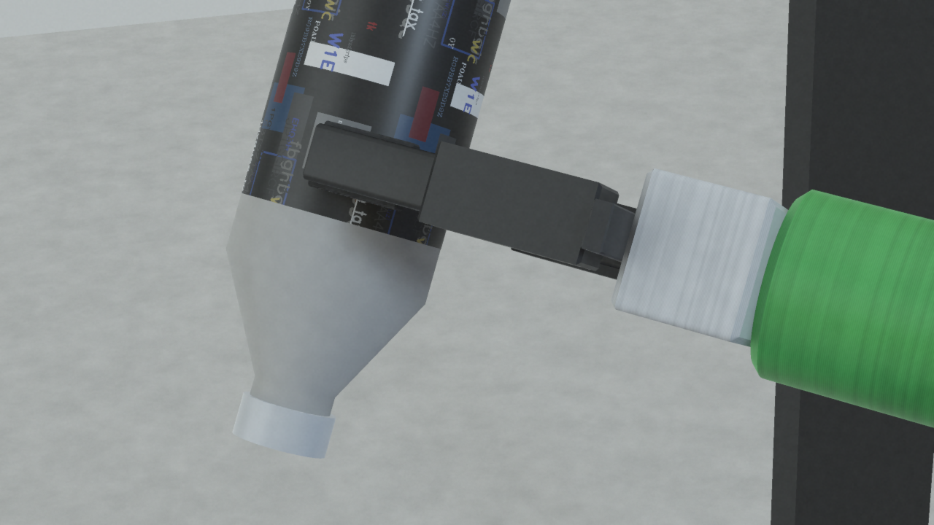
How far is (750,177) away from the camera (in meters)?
3.482

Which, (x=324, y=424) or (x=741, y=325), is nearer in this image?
(x=741, y=325)

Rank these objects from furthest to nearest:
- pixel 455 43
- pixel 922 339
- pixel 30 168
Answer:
pixel 30 168, pixel 455 43, pixel 922 339

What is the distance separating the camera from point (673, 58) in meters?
4.095

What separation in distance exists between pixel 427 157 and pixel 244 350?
7.839 feet

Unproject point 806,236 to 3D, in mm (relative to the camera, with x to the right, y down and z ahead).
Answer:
(94, -7, 547)

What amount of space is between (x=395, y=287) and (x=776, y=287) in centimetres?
11.8

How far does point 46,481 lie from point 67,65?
1767 millimetres

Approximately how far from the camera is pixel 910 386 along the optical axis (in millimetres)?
539

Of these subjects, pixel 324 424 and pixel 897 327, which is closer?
pixel 897 327

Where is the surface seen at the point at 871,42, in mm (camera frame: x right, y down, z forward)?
(284, -155, 1388)

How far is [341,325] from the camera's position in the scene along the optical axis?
0.594 m

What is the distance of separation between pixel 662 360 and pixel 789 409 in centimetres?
133.4

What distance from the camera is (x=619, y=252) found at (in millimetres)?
548

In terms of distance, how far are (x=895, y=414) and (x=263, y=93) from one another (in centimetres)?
348.5

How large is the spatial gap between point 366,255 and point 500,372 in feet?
7.395

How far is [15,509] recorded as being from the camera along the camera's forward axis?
2.532 m

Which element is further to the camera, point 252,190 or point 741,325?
point 252,190

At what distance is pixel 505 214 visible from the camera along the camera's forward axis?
543 millimetres

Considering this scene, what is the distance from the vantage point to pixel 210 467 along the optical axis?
8.571 feet

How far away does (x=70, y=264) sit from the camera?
3.234 meters

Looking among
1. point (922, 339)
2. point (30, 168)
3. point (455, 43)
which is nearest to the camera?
point (922, 339)

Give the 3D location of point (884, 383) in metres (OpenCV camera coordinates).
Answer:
(0.114, 0.033, 0.542)
